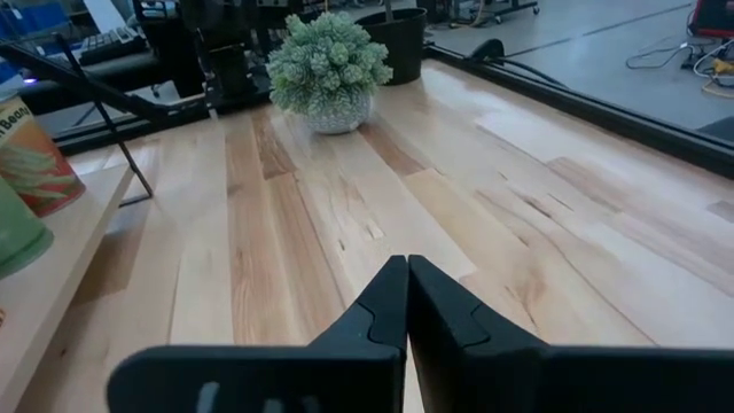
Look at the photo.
[request] How far off is the can located at column 37, row 171 from the hand's fingertips? I need it in cm.
[reply] 38.0 cm
